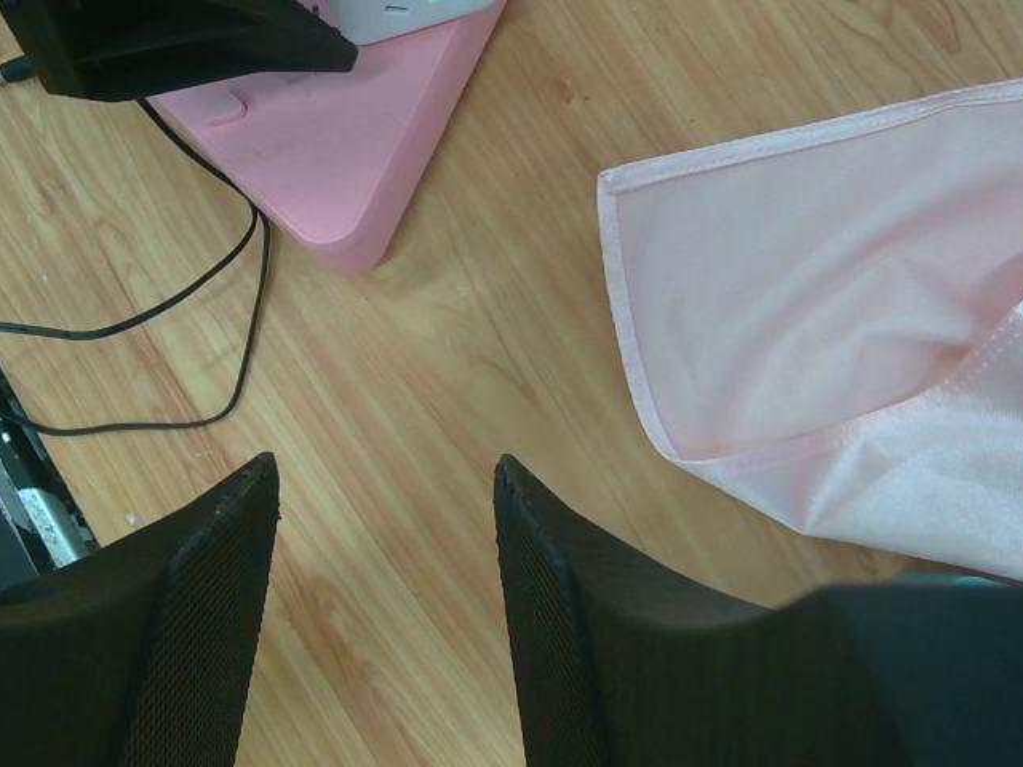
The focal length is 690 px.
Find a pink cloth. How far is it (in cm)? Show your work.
Pixel: (854, 254)
Edges: (847, 117), (847, 540)
Size in the image = 540 - 117 = 423 px
True size ≈ 14.8 cm
Distance from the camera = focal length × true size / size in the image = 690 × 14.8 / 423 = 24.1 cm
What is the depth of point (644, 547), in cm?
25.5
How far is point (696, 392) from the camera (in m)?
0.247
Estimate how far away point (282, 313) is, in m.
0.279
